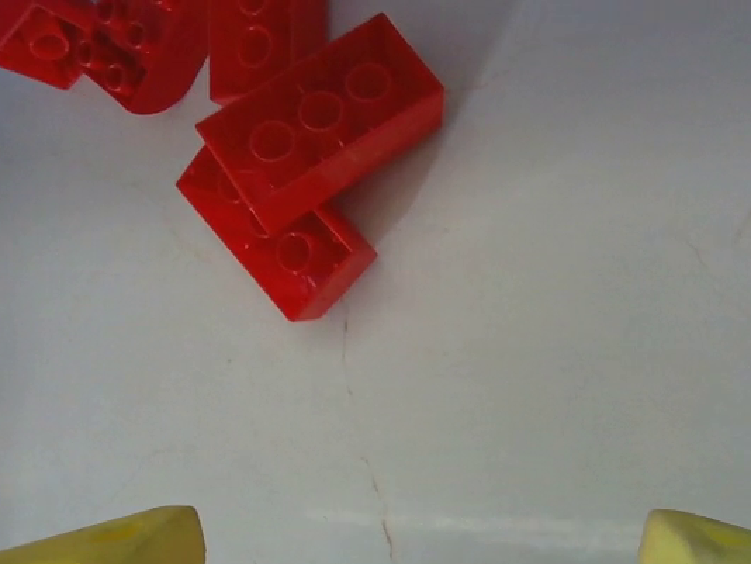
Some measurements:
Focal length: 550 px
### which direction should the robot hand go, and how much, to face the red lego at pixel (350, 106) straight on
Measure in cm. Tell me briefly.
2.1 centimeters to the left and 6.1 centimeters up, roughly.

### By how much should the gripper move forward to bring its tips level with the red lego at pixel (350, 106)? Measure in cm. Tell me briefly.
Approximately 10.1 centimeters.

